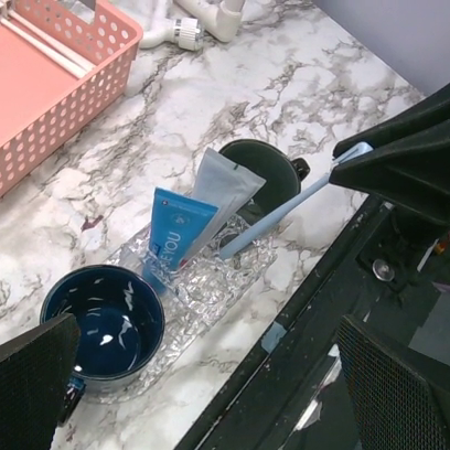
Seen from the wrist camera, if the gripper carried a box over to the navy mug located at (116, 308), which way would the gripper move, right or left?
left
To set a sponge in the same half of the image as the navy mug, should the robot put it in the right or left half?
left
